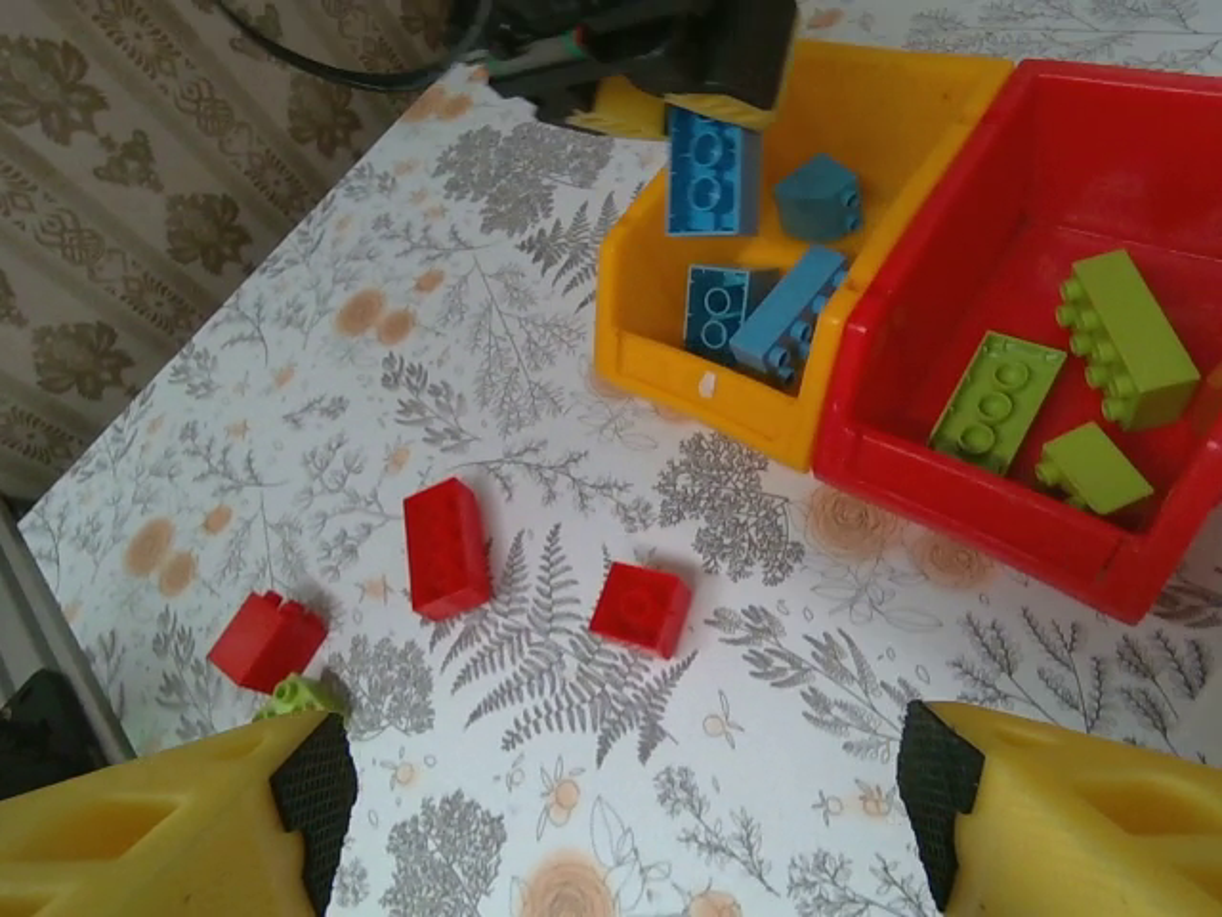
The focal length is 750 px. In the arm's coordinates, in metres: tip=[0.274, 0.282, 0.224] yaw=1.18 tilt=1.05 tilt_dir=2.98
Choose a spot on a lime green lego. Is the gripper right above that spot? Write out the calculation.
Lime green lego: pixel (1138, 363)
Where the gripper would land: (840, 859)
Offset right in the picture ≈ 0.136 m
Offset up in the picture ≈ 0.148 m
Picture right, in the arm's axes = (cos(yaw), sin(yaw)) = (cos(1.18), sin(1.18)) = (0.381, 0.925)
Picture up, in the arm's axes = (-sin(yaw), cos(yaw)) = (-0.925, 0.381)
Move = offset right × picture right + offset up × picture up = 0.136 × (0.381, 0.925) + 0.148 × (-0.925, 0.381) = (-0.085, 0.182) m
Target = tip + move = (0.274, 0.282) + (-0.085, 0.182) = (0.189, 0.464) m
Distance to move = √((-0.085)² + 0.182²) = 0.201 m
Lined up (within 0.02 m)? 0.201 ≥ 0.02, so no
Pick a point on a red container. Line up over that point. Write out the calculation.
Red container: pixel (1089, 161)
Where the gripper would land: (840, 859)
Offset right in the picture ≈ 0.148 m
Offset up in the picture ≈ 0.242 m
Picture right, in the arm's axes = (cos(yaw), sin(yaw)) = (cos(1.18), sin(1.18)) = (0.381, 0.925)
Picture up, in the arm's axes = (-sin(yaw), cos(yaw)) = (-0.925, 0.381)
Move = offset right × picture right + offset up × picture up = 0.148 × (0.381, 0.925) + 0.242 × (-0.925, 0.381) = (-0.167, 0.229) m
Target = tip + move = (0.274, 0.282) + (-0.167, 0.229) = (0.107, 0.511) m
Distance to move = √((-0.167)² + 0.229²) = 0.283 m
Lined up before moving (within 0.02 m)? 0.283 ≥ 0.02, so no
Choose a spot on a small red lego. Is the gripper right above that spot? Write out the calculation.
Small red lego: pixel (273, 635)
Where the gripper would land: (840, 859)
Offset right in the picture ≈ -0.248 m
Offset up in the picture ≈ 0.103 m
Picture right, in the arm's axes = (cos(yaw), sin(yaw)) = (cos(1.18), sin(1.18)) = (0.381, 0.925)
Picture up, in the arm's axes = (-sin(yaw), cos(yaw)) = (-0.925, 0.381)
Move = offset right × picture right + offset up × picture up = -0.248 × (0.381, 0.925) + 0.103 × (-0.925, 0.381) = (-0.190, -0.190) m
Target = tip + move = (0.274, 0.282) + (-0.190, -0.190) = (0.084, 0.092) m
Distance to move = √((-0.190)² + (-0.190)²) = 0.269 m
Lined up (within 0.02 m)? 0.269 ≥ 0.02, so no
